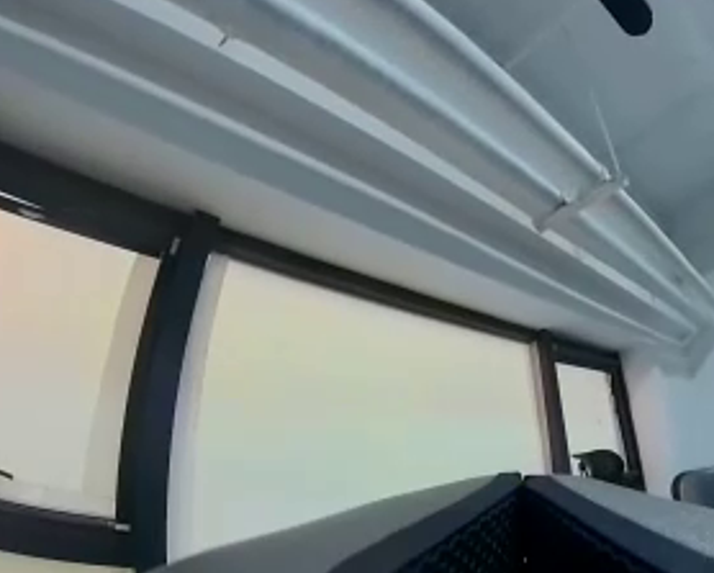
please estimate depth for the point at [430, 343]
(Unit: centimetres) Don't use digits. Answer: One hundred sixty-three centimetres
Camera distance of the point at [615, 476] in centimetres? Don't use digits. Answer: One hundred thirty-one centimetres
Estimate, in the real 3D scene, the distance from the point at [561, 361] to the point at [584, 389]. (Unit: centimetres) Don't use digits. Answer: Twenty-nine centimetres
